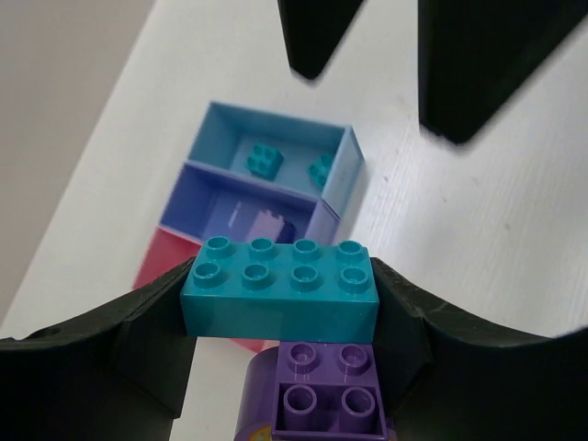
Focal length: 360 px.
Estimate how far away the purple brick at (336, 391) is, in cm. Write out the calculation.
True span ≈ 3.0 cm
Opposite edges: (274, 391), (378, 391)
Apparent span = 378 − 274 = 104 px
Distance from the camera = focal length × true span / apparent span = 360 × 3.0 / 104 = 10.4 cm
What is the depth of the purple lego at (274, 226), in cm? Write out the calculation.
True span ≈ 4.6 cm
Opposite edges: (252, 225), (294, 228)
Apparent span = √((294 − 252)² + (228 − 225)²) = 42 px
Distance from the camera = focal length × true span / apparent span = 360 × 4.6 / 42 = 39.4 cm
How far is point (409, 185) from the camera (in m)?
0.372
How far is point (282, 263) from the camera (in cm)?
12.7
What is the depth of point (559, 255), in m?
0.314
